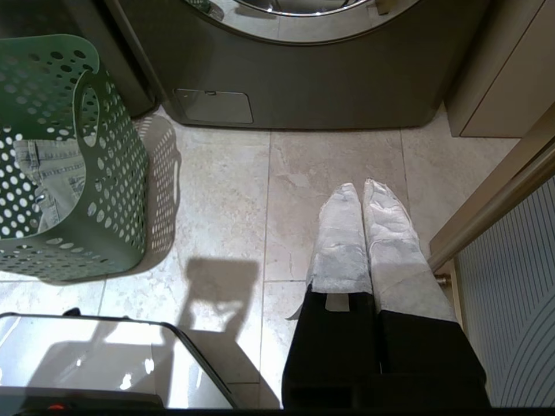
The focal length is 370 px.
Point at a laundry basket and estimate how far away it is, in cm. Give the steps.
Pixel: (39, 94)
Edge pixels: (52, 35), (52, 279)
Size in pixels = 279 - 35 = 244 px
Physical size ≈ 44.4 cm
Distance = focal length × physical size / size in pixels = 370 × 44.4 / 244 = 67.3 cm
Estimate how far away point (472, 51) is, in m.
0.796
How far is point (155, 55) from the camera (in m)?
0.725
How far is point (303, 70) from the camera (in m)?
0.753
